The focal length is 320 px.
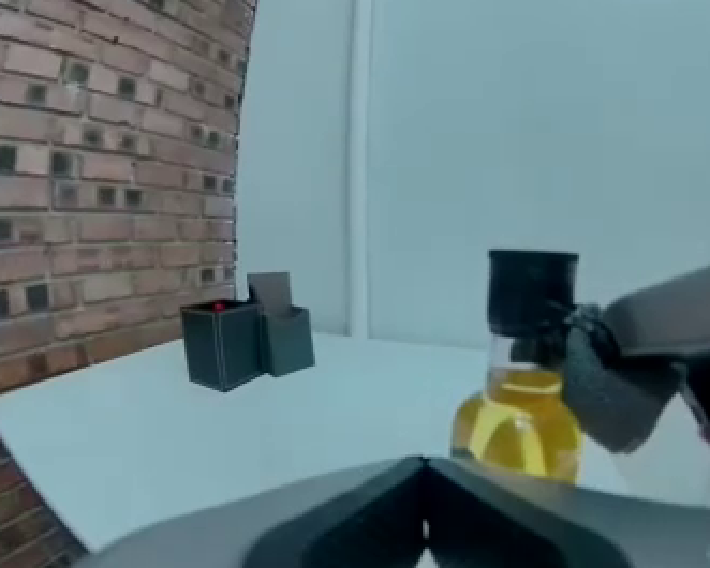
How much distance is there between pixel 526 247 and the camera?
1.844ft

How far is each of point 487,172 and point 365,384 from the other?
45.8 cm

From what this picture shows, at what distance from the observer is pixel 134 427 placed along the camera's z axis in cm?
33.5

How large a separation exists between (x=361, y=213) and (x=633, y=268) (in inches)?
22.15

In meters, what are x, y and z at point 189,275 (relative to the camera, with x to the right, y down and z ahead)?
(-0.405, -0.023, 0.770)

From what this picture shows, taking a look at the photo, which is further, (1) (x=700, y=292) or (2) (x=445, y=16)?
(2) (x=445, y=16)

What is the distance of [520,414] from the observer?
4.09 inches

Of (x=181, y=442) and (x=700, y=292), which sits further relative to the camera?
(x=181, y=442)

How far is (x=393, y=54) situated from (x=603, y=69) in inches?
17.55

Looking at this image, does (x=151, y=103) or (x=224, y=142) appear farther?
(x=224, y=142)

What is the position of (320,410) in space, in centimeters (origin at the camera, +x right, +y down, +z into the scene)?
(-4.6, 15.9, 39.3)

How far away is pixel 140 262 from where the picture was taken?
0.653 m

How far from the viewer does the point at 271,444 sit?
320mm

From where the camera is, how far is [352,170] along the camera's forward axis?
2.239ft

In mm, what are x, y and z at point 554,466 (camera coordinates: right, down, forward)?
(80, 76, 105)

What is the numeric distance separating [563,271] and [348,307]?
0.635 metres

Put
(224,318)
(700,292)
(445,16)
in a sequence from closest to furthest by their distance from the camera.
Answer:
(700,292) → (224,318) → (445,16)

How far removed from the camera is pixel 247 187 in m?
0.846

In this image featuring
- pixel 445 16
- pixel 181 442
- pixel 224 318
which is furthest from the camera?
pixel 445 16

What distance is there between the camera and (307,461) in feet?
0.959

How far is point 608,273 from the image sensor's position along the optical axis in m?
0.494

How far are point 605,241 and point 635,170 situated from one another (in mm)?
152

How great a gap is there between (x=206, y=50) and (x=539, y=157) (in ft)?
2.713
